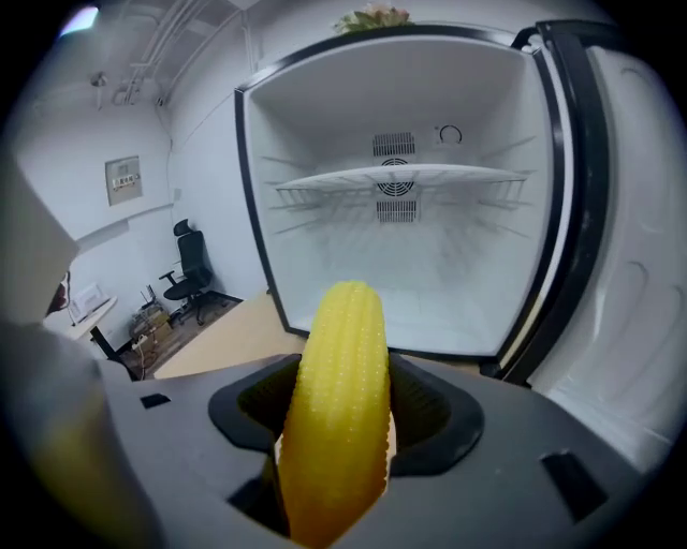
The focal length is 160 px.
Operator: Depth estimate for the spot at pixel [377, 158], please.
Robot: Somewhere near 302 millimeters.
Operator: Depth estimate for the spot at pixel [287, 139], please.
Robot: Somewhere near 230 millimeters.
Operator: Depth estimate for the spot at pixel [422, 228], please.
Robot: Somewhere near 347 millimeters.
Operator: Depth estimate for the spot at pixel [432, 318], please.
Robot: Somewhere near 282 millimeters.
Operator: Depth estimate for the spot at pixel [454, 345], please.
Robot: Somewhere near 223 millimeters.
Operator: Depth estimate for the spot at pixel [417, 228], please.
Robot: Somewhere near 351 millimeters.
